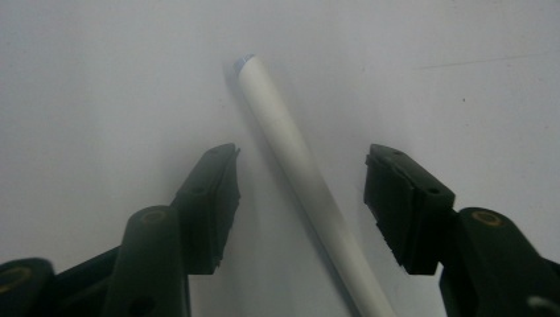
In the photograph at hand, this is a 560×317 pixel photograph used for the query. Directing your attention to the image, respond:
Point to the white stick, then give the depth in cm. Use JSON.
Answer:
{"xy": [297, 173], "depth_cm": 11.5}

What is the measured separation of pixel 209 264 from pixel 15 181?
0.081 m

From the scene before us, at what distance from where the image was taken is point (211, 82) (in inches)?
4.71

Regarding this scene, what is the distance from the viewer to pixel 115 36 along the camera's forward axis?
0.112 metres

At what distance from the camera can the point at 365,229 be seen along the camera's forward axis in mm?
132

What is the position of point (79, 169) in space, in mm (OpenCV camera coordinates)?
(-73, 4, 105)

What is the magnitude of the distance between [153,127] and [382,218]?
0.090 m

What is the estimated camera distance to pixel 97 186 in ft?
0.347

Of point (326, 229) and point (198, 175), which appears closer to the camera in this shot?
point (198, 175)

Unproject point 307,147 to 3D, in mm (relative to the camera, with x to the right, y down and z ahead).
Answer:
(11, -4, 117)

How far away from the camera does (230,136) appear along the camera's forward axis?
0.120 metres

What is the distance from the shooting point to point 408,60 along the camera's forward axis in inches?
5.75

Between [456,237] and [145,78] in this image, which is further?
[145,78]

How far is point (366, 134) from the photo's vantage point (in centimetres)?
13.6

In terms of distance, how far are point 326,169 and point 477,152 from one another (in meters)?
0.088

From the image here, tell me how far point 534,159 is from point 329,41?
0.136m

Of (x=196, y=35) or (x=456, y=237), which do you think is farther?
(x=196, y=35)

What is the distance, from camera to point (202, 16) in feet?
0.397
